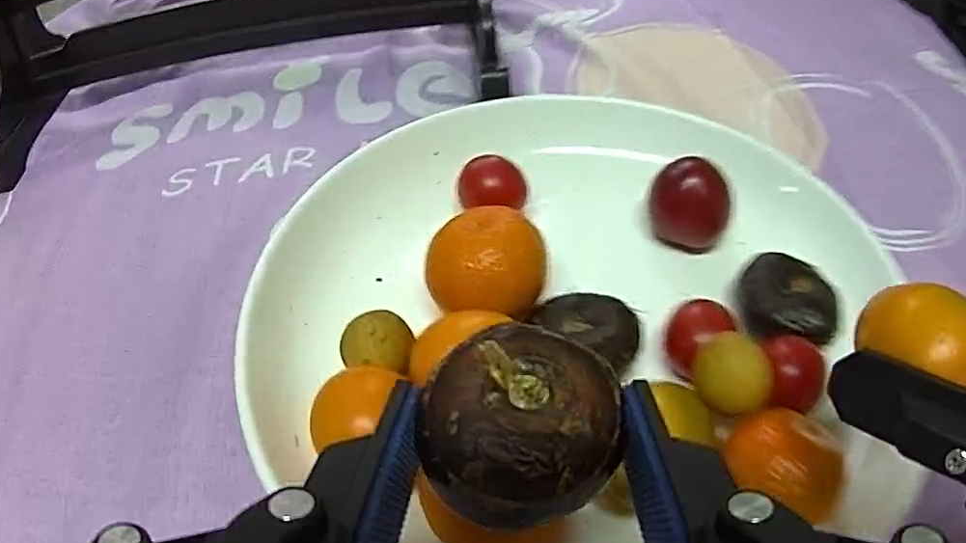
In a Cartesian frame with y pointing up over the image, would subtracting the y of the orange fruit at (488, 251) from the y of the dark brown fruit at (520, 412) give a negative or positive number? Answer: negative
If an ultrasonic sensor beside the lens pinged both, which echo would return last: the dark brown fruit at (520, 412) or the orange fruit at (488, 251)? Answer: the orange fruit
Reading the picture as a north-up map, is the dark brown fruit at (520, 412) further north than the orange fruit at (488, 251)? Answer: no
